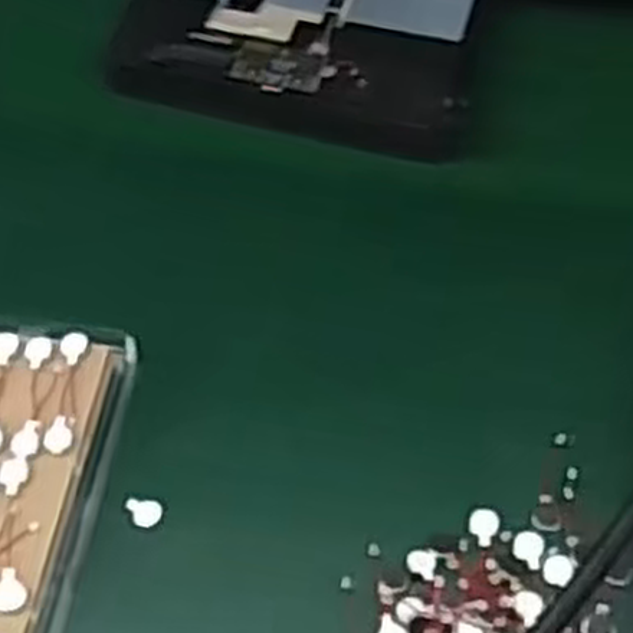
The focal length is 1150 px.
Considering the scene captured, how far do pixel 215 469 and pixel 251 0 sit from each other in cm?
21.3

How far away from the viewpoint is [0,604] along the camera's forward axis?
1.166 feet

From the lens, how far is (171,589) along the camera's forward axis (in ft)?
1.229

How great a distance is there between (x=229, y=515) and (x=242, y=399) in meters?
0.048

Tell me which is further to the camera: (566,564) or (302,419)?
(302,419)

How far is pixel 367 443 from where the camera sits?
1.333 ft

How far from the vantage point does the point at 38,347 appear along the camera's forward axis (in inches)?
15.94

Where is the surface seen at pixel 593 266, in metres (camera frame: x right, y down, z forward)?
(0.109, -0.020, 0.449)

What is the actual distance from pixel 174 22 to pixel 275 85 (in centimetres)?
5.9

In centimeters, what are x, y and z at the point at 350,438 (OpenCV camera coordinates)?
(1.2, 4.3, 40.9)

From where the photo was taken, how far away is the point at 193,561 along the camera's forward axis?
38.0 centimetres

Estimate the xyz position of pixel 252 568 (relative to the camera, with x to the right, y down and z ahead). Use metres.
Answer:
(-0.020, 0.081, 0.377)

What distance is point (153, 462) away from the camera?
399mm

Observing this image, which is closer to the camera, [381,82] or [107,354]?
[107,354]

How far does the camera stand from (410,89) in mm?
464

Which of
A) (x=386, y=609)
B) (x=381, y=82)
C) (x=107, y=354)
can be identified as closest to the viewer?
(x=386, y=609)

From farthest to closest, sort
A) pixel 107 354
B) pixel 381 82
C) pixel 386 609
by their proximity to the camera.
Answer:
pixel 381 82 → pixel 107 354 → pixel 386 609

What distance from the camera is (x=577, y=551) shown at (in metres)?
0.374

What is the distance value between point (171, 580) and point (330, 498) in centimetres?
5.8

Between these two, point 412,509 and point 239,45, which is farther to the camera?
point 239,45

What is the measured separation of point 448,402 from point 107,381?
0.397ft

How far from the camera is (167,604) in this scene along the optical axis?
1.221 ft

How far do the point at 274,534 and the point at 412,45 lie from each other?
211 millimetres
